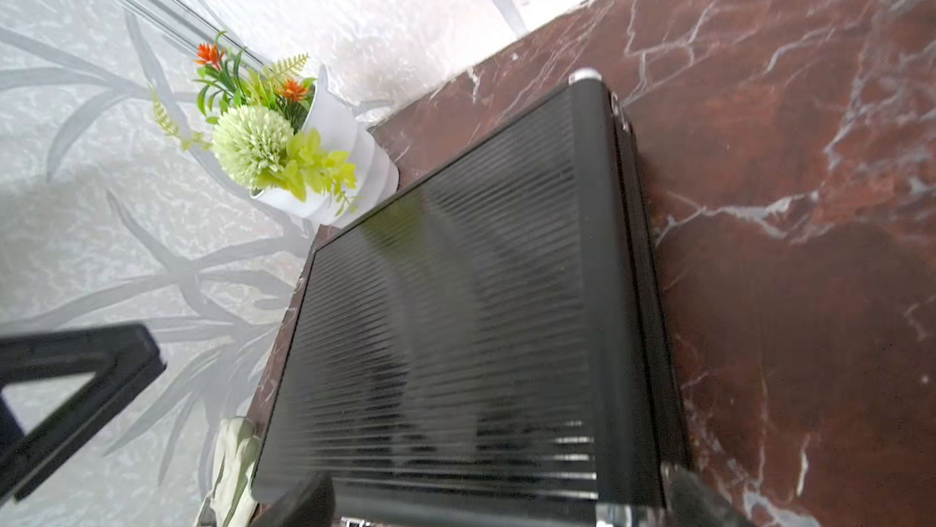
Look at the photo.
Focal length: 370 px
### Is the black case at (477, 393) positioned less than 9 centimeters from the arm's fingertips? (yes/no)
yes

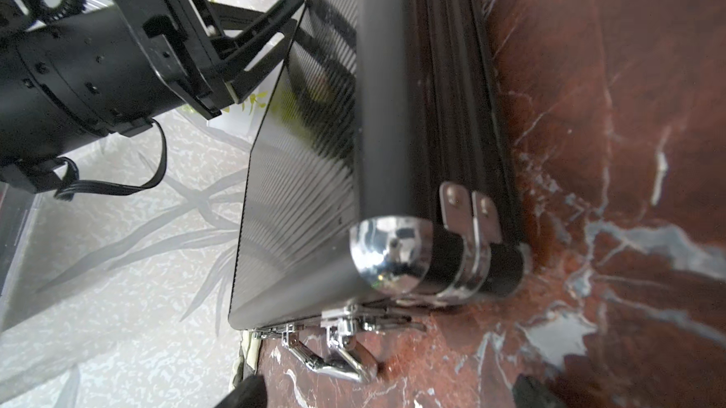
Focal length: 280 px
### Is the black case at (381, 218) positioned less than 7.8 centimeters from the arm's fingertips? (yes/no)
yes

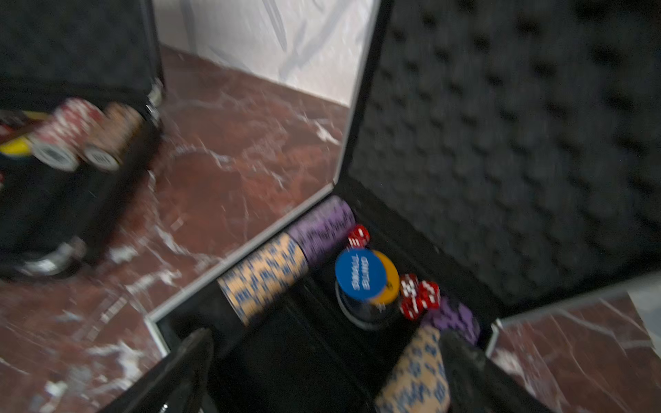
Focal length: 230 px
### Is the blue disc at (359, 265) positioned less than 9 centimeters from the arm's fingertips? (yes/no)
no

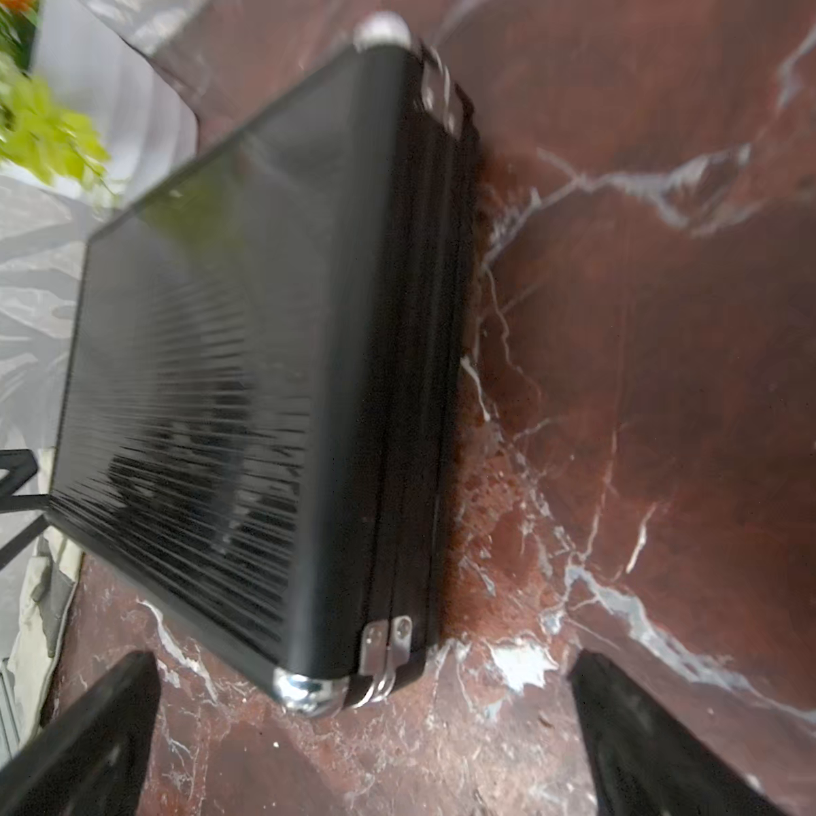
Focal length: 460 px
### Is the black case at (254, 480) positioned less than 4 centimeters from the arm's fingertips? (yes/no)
no

